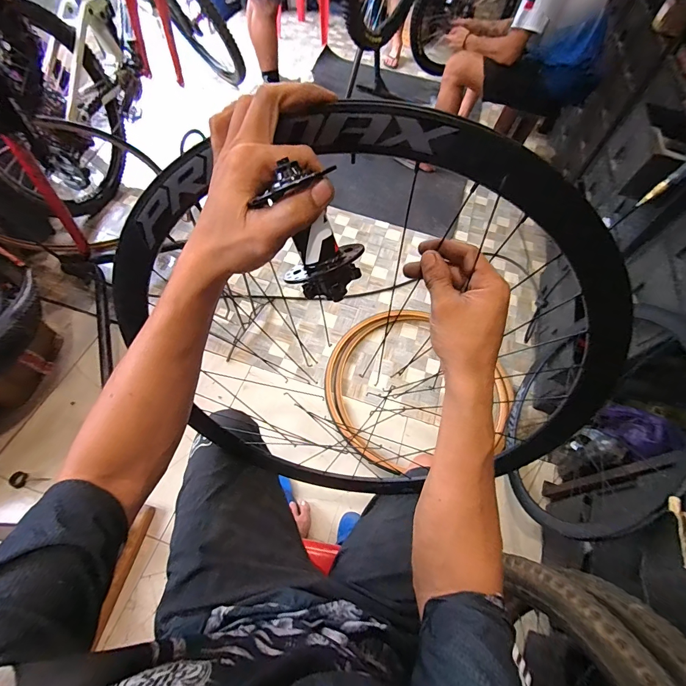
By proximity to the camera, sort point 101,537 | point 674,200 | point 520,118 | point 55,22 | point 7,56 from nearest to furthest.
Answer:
point 101,537, point 7,56, point 674,200, point 55,22, point 520,118

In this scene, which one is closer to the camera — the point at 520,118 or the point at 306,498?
the point at 306,498

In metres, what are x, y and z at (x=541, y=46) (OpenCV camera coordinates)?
(0.835, -1.248, 1.473)

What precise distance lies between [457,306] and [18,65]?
3.005 ft

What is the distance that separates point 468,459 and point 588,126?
2070 millimetres

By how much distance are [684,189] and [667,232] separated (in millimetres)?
112

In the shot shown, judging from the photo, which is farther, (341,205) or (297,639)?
(341,205)

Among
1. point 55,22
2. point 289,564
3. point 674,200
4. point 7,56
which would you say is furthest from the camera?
point 55,22

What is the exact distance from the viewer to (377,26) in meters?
1.518

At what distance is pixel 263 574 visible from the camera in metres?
0.521

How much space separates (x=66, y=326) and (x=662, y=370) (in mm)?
1975

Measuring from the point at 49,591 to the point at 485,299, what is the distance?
1.252 feet

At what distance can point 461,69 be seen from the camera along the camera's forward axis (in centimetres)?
156.2

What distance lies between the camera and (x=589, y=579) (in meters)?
0.680

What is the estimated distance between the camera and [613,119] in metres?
1.516

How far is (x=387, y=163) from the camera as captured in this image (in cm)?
178.0

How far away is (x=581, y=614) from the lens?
0.569 m

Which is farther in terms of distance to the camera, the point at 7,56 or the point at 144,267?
the point at 7,56

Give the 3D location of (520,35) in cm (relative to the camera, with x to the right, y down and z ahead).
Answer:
(73.5, -127.1, 144.7)

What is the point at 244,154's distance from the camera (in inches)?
9.42

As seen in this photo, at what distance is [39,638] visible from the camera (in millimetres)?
215

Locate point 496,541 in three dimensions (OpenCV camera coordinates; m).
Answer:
(0.149, 0.192, 0.340)

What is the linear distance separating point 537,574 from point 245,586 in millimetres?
536
